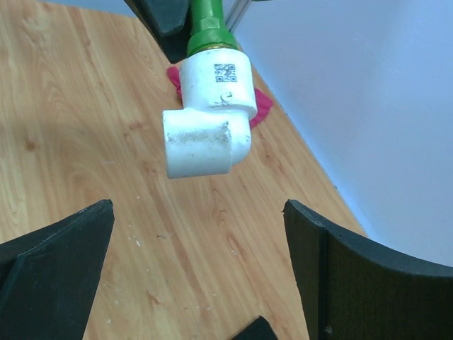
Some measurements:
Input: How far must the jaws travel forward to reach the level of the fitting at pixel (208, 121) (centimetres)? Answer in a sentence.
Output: The forward distance from the fingertips along the tool axis to the fitting at pixel (208, 121) is 2.5 centimetres.
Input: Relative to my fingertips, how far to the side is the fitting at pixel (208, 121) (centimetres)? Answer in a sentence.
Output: Lining my fingers up with the fitting at pixel (208, 121) takes a sideways move of 0.5 centimetres to the right.
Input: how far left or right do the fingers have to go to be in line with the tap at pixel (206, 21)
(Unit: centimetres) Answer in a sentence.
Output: The arm's lateral step to align the jaws with the tap at pixel (206, 21) is 0.4 centimetres to the right.
